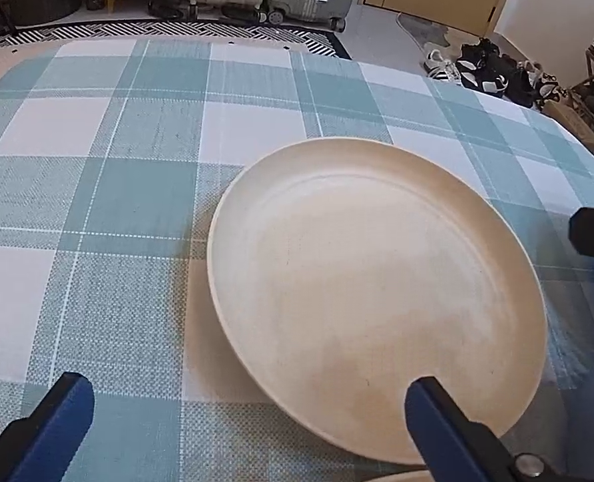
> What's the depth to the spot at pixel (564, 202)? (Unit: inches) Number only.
16.4
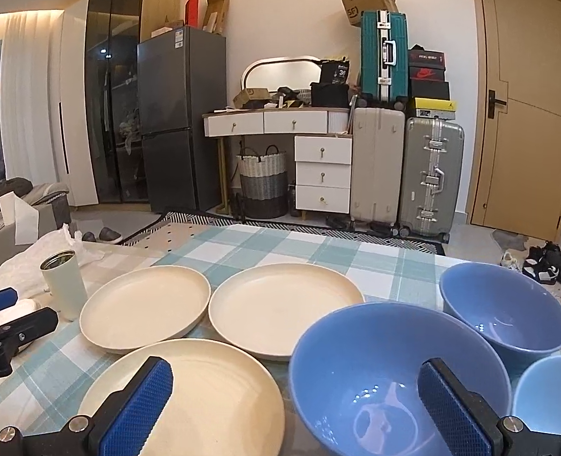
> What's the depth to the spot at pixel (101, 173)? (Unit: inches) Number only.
116.3
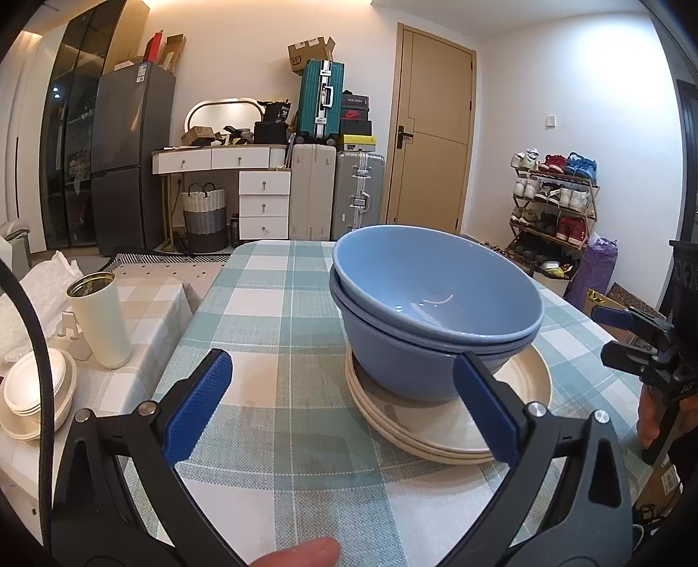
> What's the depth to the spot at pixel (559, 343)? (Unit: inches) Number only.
13.8
